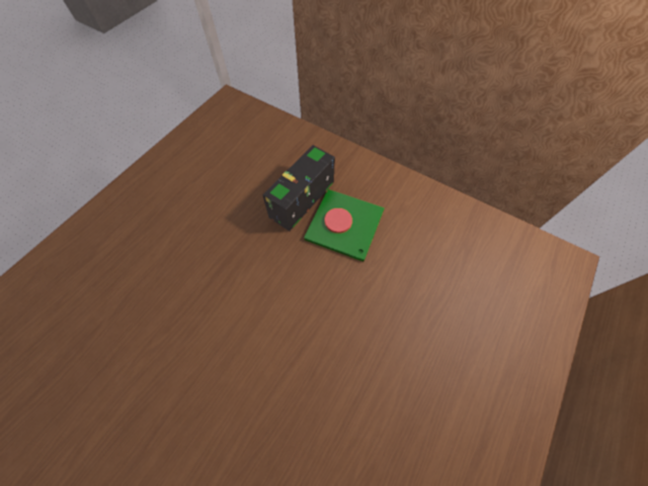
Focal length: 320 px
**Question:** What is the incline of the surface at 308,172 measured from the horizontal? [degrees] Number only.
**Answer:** 0

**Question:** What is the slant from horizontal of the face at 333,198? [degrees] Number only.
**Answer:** 0

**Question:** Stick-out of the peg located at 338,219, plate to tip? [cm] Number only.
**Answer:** 0.8

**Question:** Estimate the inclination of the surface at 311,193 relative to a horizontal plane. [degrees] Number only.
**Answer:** 90

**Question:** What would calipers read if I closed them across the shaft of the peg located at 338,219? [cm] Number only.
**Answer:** 5.1

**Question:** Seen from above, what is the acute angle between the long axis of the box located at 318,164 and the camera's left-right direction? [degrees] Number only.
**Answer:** 54

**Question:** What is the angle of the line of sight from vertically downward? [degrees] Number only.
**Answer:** 27

